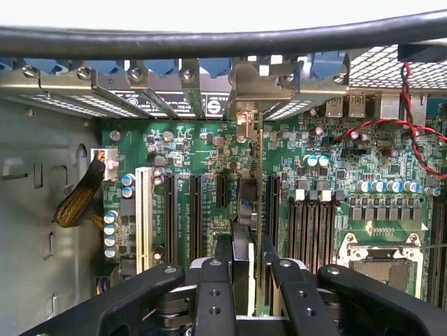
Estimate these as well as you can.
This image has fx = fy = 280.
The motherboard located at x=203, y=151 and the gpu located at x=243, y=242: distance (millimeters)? approx. 102 millimeters
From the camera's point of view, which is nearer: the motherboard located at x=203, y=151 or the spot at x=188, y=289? the spot at x=188, y=289
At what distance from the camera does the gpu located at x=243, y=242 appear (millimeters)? approx. 139 millimeters
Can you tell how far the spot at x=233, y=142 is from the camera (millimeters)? approx. 222 millimeters
